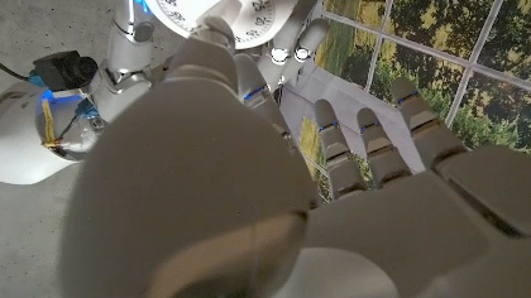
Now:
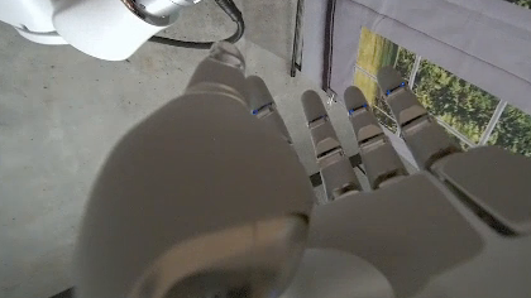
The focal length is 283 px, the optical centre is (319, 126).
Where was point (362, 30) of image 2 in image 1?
[303, 120]
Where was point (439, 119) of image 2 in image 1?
hidden
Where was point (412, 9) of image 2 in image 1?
[345, 110]
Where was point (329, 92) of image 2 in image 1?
hidden
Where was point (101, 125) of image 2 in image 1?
[7, 198]
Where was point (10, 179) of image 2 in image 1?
out of view
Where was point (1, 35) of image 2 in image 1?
out of view
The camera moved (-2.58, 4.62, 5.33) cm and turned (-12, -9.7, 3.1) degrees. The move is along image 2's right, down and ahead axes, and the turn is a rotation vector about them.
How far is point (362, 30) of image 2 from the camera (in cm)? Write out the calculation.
In image 1: (303, 120)
Lens distortion: small, but non-square pixels can throw off triangulation
Depth by eye ~ 75.8 cm
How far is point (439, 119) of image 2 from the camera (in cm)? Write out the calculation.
In image 1: hidden, so can't triangulate
Depth by eye ~ 65.6 cm
